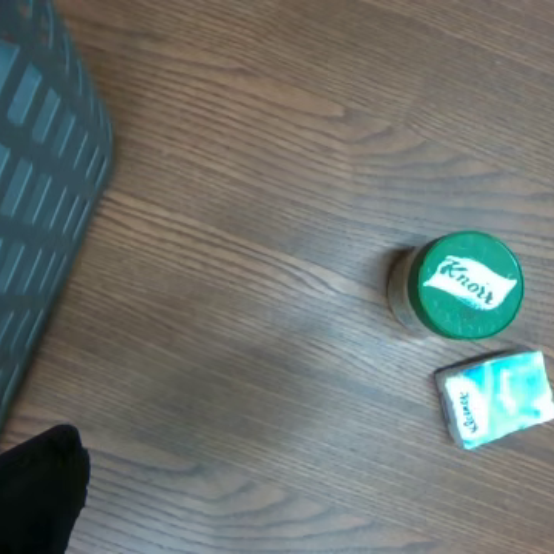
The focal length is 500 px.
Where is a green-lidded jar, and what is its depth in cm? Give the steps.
Position in the image: (456, 291)
Endpoints: (456, 233), (456, 339)
Size in the image = 339 - 233 = 106 px
Real size ≈ 6.3 cm
Distance from the camera = focal length · real size / size in the image = 500 · 6.3 / 106 = 29.7 cm
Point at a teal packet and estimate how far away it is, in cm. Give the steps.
Position in the image: (497, 394)
Endpoints: (445, 412), (547, 384)
Size in the image = √((547 - 445)² + (412 - 384)²) = 106 px
Real size ≈ 7.6 cm
Distance from the camera = focal length · real size / size in the image = 500 · 7.6 / 106 = 35.8 cm
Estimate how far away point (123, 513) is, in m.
0.349
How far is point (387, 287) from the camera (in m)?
0.376
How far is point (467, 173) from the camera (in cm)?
39.0
